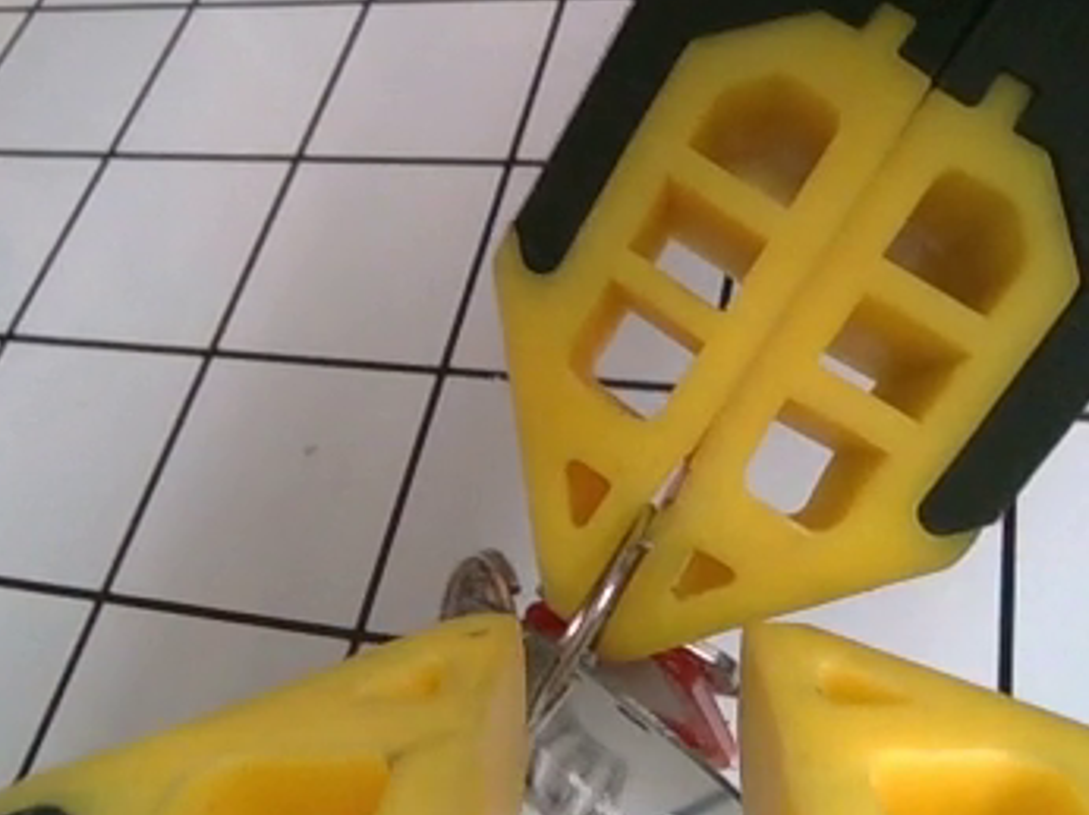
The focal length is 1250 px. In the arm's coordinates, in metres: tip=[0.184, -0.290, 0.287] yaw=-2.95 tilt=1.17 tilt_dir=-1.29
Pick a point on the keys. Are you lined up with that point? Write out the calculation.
Keys: at (618, 763)
Going straight down, the gripper lands at: (696, 797)
Error right in the picture ~ -0.008 m
Error up in the picture ~ 0.004 m
Picture right, in the arm's axes = (cos(yaw), sin(yaw)) = (cos(-2.95), sin(-2.95)) = (-0.982, -0.190)
Picture up, in the arm's axes = (-sin(yaw), cos(yaw)) = (0.190, -0.982)
Move = error right * picture right + error up * picture up = -0.008 * (-0.982, -0.190) + 0.004 * (0.190, -0.982) = (0.009, -0.002) m
Target = tip + move = (0.184, -0.290) + (0.009, -0.002) = (0.193, -0.292) m
Distance to move = sqrt(0.009**2 + (-0.002)**2) = 0.009 m
Lined up (within 0.02 m)? 0.009 < 0.02, so yes
